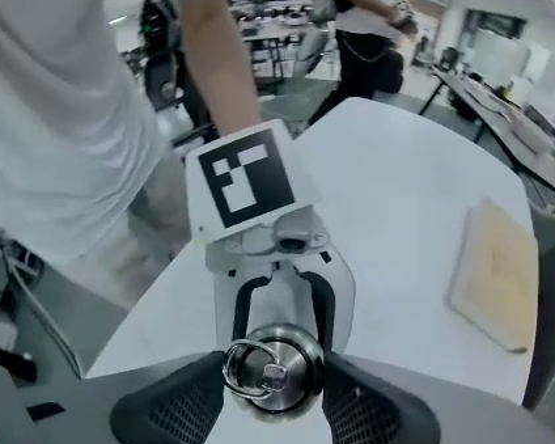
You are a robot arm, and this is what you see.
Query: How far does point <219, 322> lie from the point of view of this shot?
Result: The depth is 14.2 centimetres.
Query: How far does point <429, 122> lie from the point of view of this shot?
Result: The depth is 46.7 centimetres.
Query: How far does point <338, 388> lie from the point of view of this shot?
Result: The depth is 6.4 centimetres.
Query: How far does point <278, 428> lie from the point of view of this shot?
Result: The depth is 13.9 centimetres.
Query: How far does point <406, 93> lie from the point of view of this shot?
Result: The depth is 232.6 centimetres.
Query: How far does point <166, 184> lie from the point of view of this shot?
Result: The depth is 43.1 centimetres.
